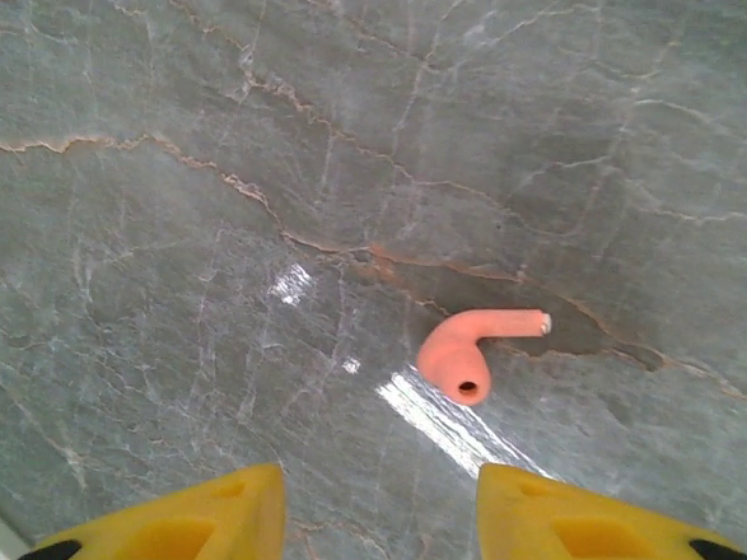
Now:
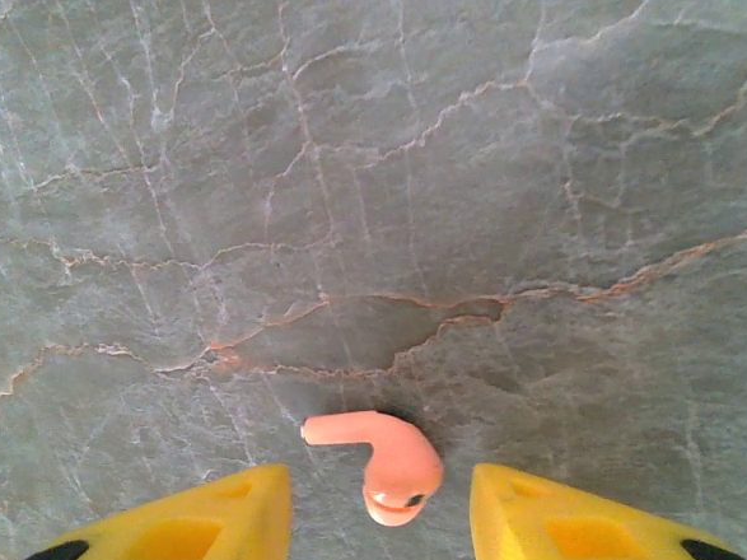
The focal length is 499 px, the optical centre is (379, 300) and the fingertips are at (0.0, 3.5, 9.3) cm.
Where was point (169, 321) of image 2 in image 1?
[339, 203]
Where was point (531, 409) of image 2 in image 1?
[626, 439]
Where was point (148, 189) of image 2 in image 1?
[413, 83]
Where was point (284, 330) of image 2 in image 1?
[460, 278]
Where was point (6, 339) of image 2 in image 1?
[98, 98]
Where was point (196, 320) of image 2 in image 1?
[372, 219]
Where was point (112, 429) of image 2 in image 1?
[181, 254]
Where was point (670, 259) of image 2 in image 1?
out of view
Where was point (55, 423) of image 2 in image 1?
[103, 210]
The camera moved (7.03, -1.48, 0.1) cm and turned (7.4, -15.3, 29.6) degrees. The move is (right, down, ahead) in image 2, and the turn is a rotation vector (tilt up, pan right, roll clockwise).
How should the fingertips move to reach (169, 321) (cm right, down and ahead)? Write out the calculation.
Same point in image 1: (339, 203)
Lens distortion: small
Corrected for the turn = (339, 203) rotated by (-7.4, 15.3, -29.6) degrees = (441, 264)
Parallax in x = 441 - 169 = 272 px
Pixels from centre = 441 - 379 = 62 px
Depth = (focal length · move right - pixels from centre · move ahead) / parallax = (499 · 7.03 - 62 · 0.1) / 272 = (3507.97 - 6.2) / 272 = 3501.77 / 272 = 12.9 cm
Right of the camera = (x - centre x) · depth / focal length = (169 - 379) · 12.9 / 499 = -5.4 cm
Down from the camera = (y - centre y) · depth / focal length = (321 - 300) · 12.9 / 499 = 0.5 cm
Offset = (right, down, depth) - fingertips = (-5.4, 0.5, 12.9) - (0.0, 3.5, 9.3) = (-5.4, -3.0, 3.6) cm
Between the fingers? no
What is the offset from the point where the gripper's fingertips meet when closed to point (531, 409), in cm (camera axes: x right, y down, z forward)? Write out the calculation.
Same point in image 1: (626, 439)
Lens distortion: small
Corrected for the turn = (626, 439) rotated by (-7.4, 15.3, -29.6) degrees = (898, 329)
Parallax in x = 898 - 531 = 367 px
Pixels from centre = 898 - 379 = 519 px
Depth = (focal length · move right - pixels from centre · move ahead) / parallax = (499 · 7.03 - 519 · 0.1) / 367 = (3507.97 - 51.9) / 367 = 3456.07 / 367 = 9.4 cm
Right of the camera = (x - centre x) · depth / focal length = (531 - 379) · 9.4 / 499 = 2.9 cm
Down from the camera = (y - centre y) · depth / focal length = (409 - 300) · 9.4 / 499 = 2.1 cm
Offset = (right, down, depth) - fingertips = (2.9, 2.1, 9.4) - (0.0, 3.5, 9.3) = (2.9, -1.4, 0.1) cm
Between the fingers? maybe
